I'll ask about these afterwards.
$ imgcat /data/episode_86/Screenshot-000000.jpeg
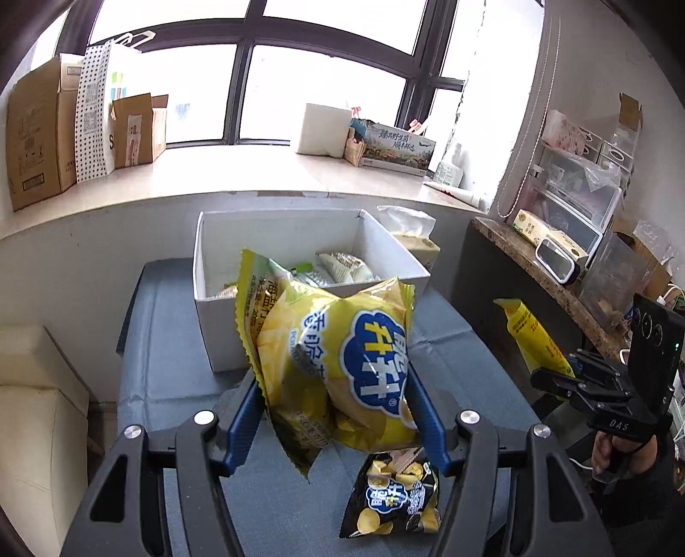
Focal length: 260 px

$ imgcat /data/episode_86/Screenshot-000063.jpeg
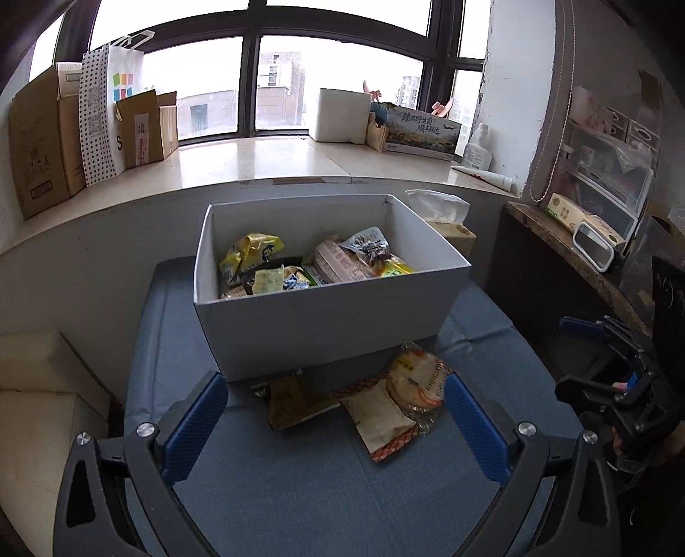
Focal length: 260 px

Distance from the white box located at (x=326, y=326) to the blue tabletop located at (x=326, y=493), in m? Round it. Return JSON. {"value_m": 0.16}
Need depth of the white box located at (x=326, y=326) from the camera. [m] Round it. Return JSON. {"value_m": 0.25}
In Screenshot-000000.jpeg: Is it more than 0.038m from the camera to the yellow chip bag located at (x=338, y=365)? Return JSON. {"value": true}
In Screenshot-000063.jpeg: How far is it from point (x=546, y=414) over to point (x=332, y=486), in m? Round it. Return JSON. {"value_m": 0.30}
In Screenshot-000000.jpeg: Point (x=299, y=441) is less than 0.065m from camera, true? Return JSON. {"value": false}
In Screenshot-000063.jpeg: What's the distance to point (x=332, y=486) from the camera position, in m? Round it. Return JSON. {"value_m": 0.20}
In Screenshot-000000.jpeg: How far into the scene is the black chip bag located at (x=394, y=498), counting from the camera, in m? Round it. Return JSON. {"value_m": 0.19}
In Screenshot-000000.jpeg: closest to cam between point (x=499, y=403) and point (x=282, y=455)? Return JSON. {"value": "point (x=282, y=455)"}
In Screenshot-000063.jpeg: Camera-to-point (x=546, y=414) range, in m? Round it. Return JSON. {"value_m": 0.26}
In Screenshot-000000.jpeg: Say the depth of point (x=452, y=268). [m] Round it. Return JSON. {"value_m": 0.83}
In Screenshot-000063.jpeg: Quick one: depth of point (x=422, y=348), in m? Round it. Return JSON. {"value_m": 0.33}
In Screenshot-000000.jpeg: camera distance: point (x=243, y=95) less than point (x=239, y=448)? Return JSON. {"value": false}
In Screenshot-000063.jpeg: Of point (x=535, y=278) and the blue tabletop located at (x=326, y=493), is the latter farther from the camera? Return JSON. {"value": false}
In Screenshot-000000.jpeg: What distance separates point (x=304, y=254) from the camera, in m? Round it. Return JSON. {"value_m": 0.48}
